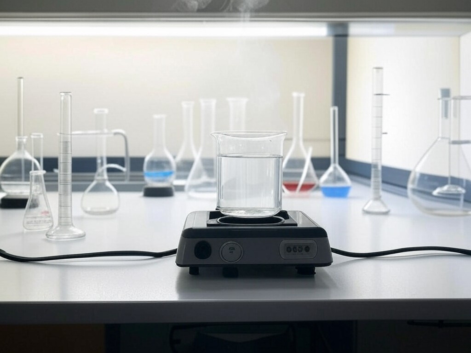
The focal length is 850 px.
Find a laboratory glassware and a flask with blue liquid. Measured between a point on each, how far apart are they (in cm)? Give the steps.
Laboratory glassware: pixel (65, 176), depth ~ 136.5 cm
Flask with blue liquid: pixel (335, 171), depth ~ 201.4 cm
Difference in the image plane ~ 50.7 cm
Depth difference = 201.4 - 136.5 = 64.9 cm
Straight-line distance = sqrt(difference in the image plane**2 + depth difference**2) = sqrt(50.7**2 + 64.9**2) = 82.4 cm
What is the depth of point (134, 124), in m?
2.395
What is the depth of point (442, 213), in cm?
166.5
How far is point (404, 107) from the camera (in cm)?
212.9
